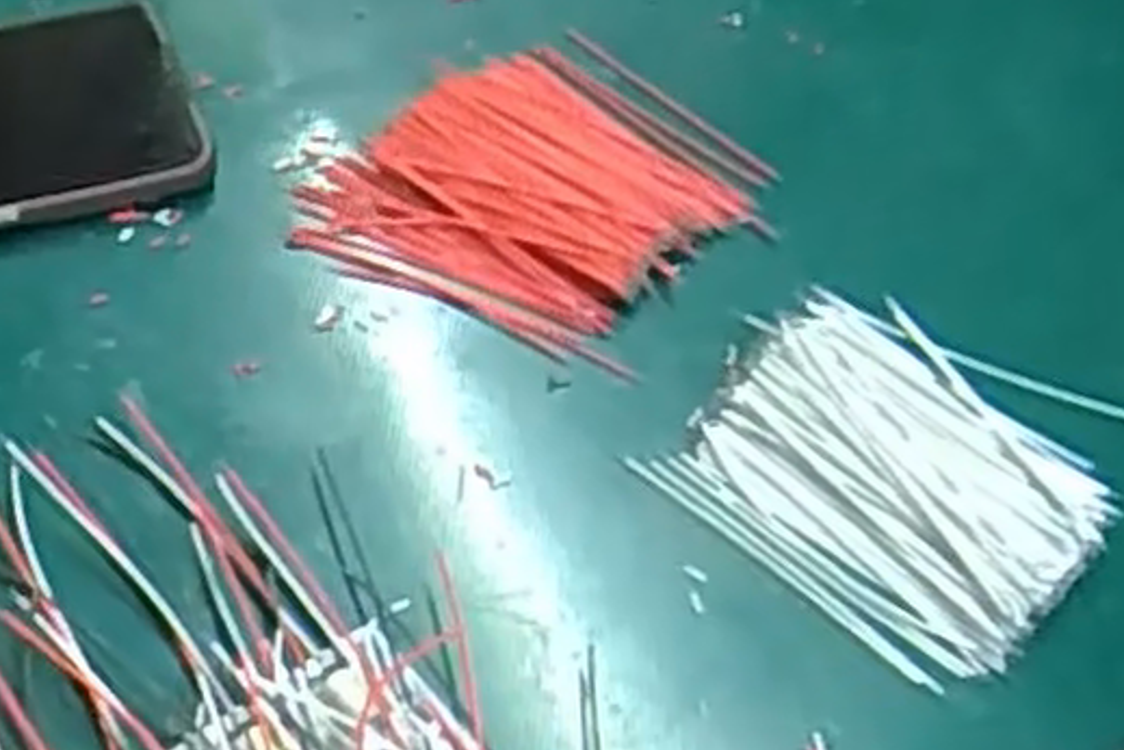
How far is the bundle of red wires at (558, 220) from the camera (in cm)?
43.6
